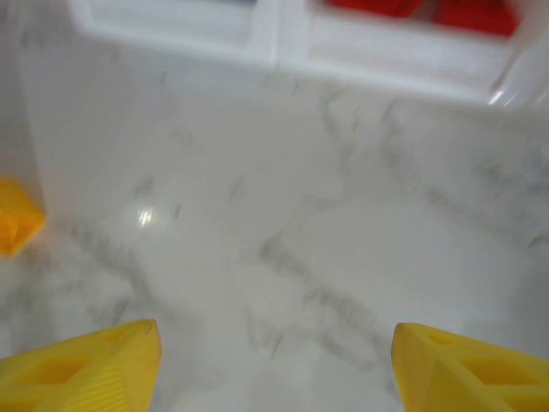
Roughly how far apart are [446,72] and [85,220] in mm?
215

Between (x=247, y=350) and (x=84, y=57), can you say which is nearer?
(x=247, y=350)

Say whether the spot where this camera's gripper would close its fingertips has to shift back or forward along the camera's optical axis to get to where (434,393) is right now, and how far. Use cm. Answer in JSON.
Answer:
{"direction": "back", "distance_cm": 2.3}

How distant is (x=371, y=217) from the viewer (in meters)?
0.187

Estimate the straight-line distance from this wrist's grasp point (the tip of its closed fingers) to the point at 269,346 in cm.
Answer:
9.8

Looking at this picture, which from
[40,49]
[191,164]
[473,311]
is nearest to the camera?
[473,311]

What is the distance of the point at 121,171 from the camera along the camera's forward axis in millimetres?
208

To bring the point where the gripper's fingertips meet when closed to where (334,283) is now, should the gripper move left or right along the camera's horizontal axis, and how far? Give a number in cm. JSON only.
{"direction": "right", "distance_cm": 3.2}

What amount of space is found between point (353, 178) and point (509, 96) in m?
0.081

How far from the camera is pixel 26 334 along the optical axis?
0.654ft

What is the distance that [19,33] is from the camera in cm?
23.2

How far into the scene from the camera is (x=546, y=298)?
17.1cm

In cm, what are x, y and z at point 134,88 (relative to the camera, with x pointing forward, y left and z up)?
(21.5, 9.0, 7.7)

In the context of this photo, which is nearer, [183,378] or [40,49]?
[183,378]

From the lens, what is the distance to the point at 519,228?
177mm

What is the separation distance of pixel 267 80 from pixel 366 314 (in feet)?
0.484

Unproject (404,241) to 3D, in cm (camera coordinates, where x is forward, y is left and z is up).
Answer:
(18.3, -7.1, -1.8)

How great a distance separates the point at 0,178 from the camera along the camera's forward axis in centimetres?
21.6

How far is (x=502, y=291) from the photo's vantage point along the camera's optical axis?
0.174 metres

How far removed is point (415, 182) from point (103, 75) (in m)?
0.206

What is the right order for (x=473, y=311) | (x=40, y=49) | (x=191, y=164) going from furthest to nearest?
(x=40, y=49) → (x=191, y=164) → (x=473, y=311)

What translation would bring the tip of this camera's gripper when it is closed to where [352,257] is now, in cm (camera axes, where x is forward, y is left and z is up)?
(9.2, -4.2, 0.9)

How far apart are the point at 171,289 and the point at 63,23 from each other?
0.644ft

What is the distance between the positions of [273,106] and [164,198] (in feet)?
0.282

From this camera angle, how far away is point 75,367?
0.071 meters

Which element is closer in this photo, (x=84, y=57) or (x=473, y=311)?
(x=473, y=311)

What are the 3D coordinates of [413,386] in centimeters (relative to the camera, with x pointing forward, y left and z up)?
(8.1, -3.3, -4.3)
